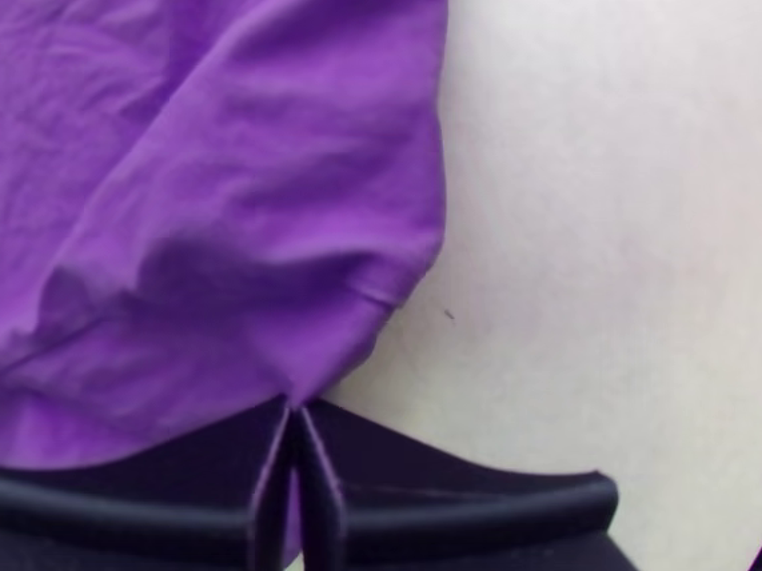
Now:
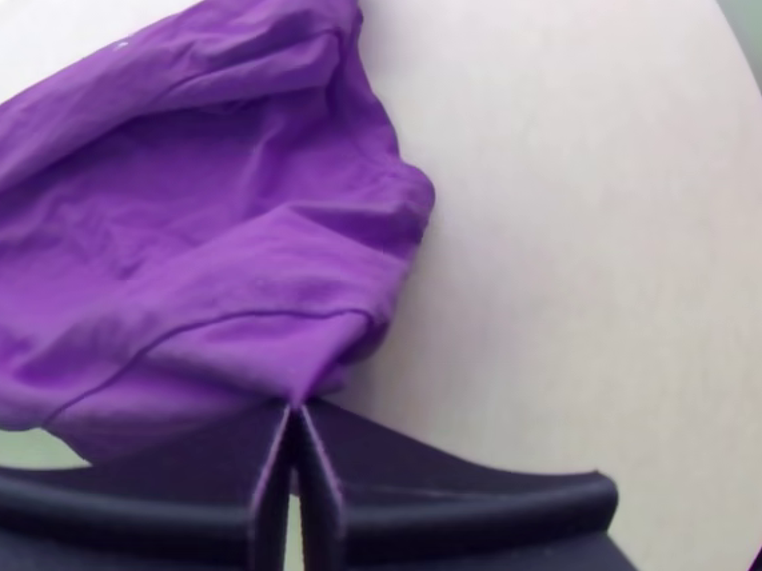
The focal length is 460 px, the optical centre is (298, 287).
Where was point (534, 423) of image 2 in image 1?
[651, 270]
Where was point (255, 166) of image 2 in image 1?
out of view
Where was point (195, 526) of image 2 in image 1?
on the gripper
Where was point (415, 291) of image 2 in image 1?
[448, 43]
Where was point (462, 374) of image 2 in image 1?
[539, 179]
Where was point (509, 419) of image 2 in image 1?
[615, 261]
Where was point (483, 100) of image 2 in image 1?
out of view
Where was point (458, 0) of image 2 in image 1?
out of view
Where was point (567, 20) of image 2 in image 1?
out of view
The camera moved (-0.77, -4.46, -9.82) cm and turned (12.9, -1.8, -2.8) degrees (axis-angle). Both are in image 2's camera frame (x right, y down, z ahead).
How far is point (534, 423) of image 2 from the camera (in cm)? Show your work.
Match in image 1: (651, 270)
Lens distortion: too large to triangulate
Depth by eye: about 20.3 cm
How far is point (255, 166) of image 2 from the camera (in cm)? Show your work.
Match in image 1: out of view, so can't triangulate
Depth by eye: about 23.8 cm
